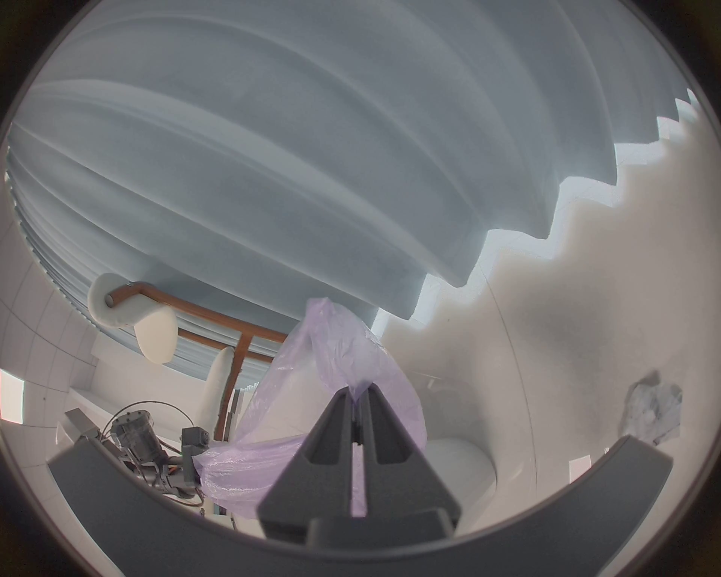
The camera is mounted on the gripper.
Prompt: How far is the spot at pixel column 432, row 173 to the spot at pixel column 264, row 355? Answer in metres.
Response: Around 0.787 metres.

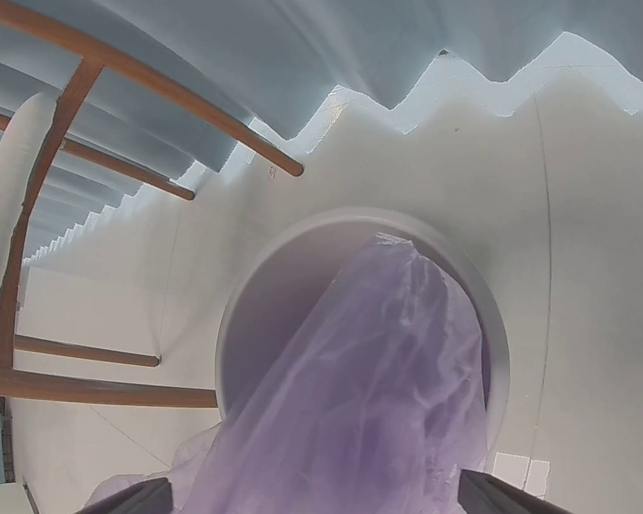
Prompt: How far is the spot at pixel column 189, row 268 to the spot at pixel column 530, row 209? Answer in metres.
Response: Around 0.689 metres.

